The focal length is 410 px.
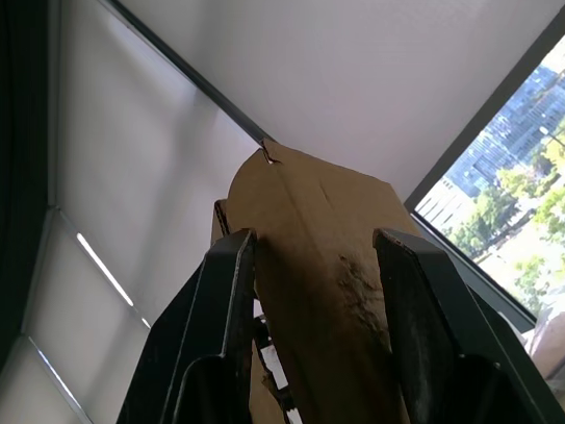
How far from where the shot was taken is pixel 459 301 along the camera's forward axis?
0.067m

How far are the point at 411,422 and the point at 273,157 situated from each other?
0.073 metres

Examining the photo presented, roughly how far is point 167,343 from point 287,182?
58 millimetres

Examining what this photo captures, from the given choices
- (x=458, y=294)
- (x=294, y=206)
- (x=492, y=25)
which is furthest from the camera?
(x=492, y=25)

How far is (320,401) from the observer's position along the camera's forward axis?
83 mm

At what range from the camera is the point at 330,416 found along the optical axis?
0.081 metres

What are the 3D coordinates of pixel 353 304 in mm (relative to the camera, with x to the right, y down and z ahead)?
(16, 20, 90)

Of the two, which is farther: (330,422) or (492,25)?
(492,25)

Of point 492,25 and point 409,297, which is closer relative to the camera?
point 409,297

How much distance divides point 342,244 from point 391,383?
0.035m

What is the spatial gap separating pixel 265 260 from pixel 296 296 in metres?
0.014

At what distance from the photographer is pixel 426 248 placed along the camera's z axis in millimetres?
80

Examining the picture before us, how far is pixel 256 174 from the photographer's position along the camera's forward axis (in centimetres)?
11.7

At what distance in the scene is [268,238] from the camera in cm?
10.6

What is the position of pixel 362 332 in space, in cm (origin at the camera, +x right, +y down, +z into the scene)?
(1.7, 2.5, 8.6)

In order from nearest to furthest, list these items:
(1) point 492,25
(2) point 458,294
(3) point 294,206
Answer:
(2) point 458,294 → (3) point 294,206 → (1) point 492,25

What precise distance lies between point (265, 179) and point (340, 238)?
2.7 cm

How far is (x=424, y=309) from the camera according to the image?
7.0 centimetres

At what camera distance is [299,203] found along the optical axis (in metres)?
0.106

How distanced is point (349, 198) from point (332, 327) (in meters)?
0.050

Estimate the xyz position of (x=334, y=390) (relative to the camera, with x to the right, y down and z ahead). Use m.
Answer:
(0.011, 0.036, 0.082)

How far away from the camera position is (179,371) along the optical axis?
61mm

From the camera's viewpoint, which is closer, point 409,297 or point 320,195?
point 409,297
